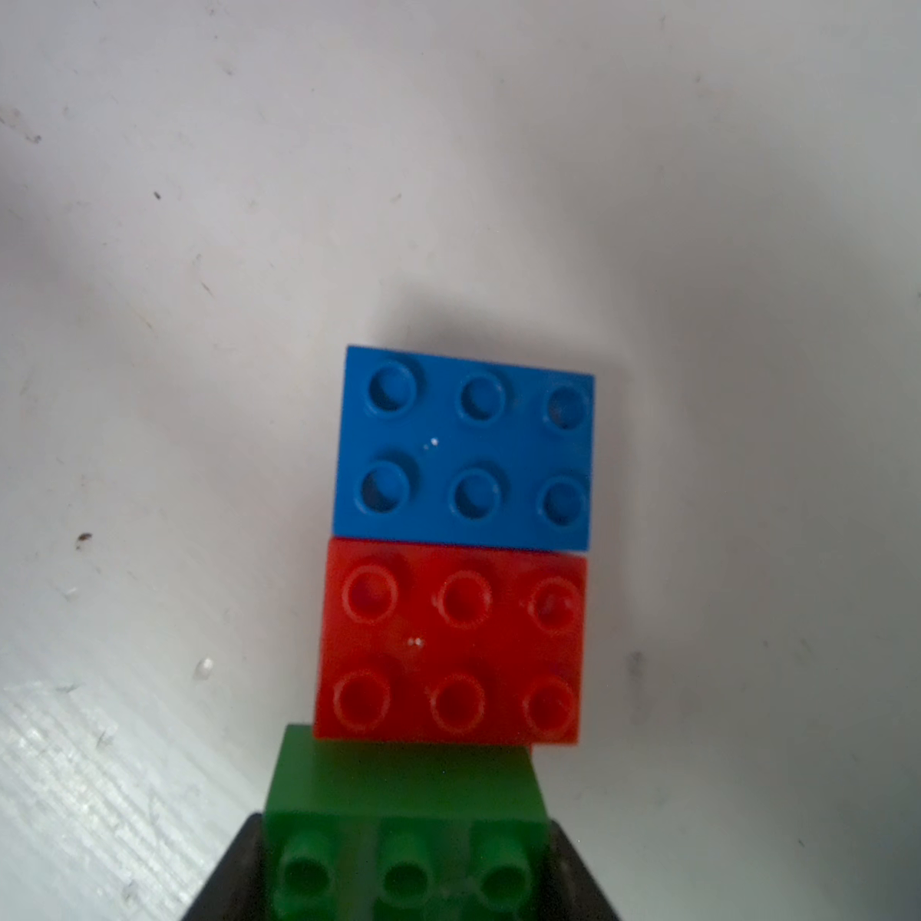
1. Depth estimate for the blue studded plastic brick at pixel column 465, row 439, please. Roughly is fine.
8 centimeters
